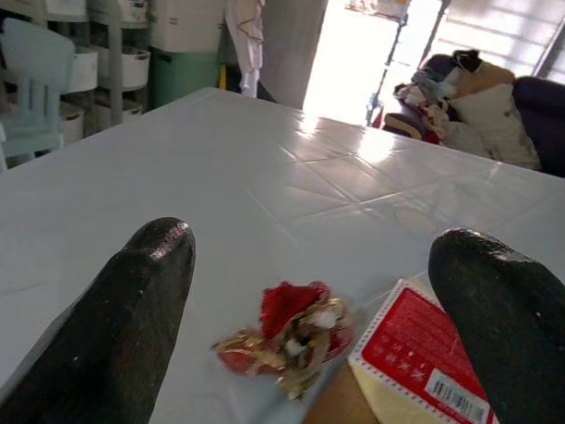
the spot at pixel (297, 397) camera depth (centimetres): 20.0
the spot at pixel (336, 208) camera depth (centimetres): 40.6
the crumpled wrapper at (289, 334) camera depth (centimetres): 19.9
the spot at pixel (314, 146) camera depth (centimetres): 56.7
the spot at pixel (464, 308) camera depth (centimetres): 8.4
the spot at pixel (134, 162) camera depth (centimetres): 38.5
